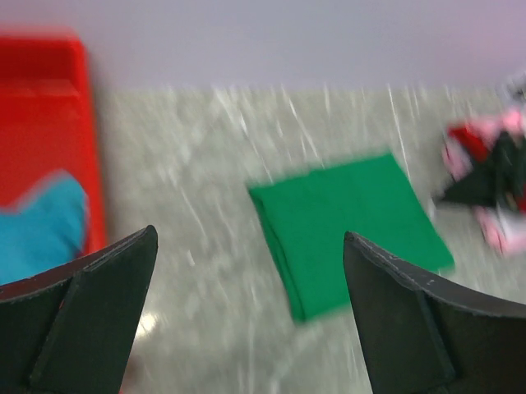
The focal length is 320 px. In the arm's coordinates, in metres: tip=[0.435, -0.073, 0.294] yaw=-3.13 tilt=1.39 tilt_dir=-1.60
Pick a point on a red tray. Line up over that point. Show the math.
Red tray: pixel (46, 114)
Spot straight below the gripper: (196, 320)
Error right in the image: about -0.231 m
Error up in the image: about 0.247 m
Image right, in the arm's axes = (cos(yaw), sin(yaw)) = (cos(-3.13), sin(-3.13)) = (-1.000, -0.012)
Image up, in the arm's axes = (-sin(yaw), cos(yaw)) = (0.012, -1.000)
Move = error right * image right + error up * image up = -0.231 * (-1.000, -0.012) + 0.247 * (0.012, -1.000) = (0.234, -0.244) m
New position = tip + move = (0.435, -0.073) + (0.234, -0.244) = (0.669, -0.317) m
Distance to move = sqrt(0.234^2 + (-0.244)^2) = 0.338 m
Lined up already (within 0.02 m)? 0.338 >= 0.02, so no
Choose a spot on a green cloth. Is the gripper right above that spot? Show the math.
Green cloth: pixel (364, 196)
Spot straight below the gripper: (196, 320)
Error right in the image: about 0.242 m
Error up in the image: about 0.200 m
Image right, in the arm's axes = (cos(yaw), sin(yaw)) = (cos(-3.13), sin(-3.13)) = (-1.000, -0.012)
Image up, in the arm's axes = (-sin(yaw), cos(yaw)) = (0.012, -1.000)
Move = error right * image right + error up * image up = 0.242 * (-1.000, -0.012) + 0.200 * (0.012, -1.000) = (-0.240, -0.203) m
New position = tip + move = (0.435, -0.073) + (-0.240, -0.203) = (0.195, -0.276) m
Distance to move = sqrt((-0.240)^2 + (-0.203)^2) = 0.314 m
Lined up (within 0.02 m)? 0.314 >= 0.02, so no
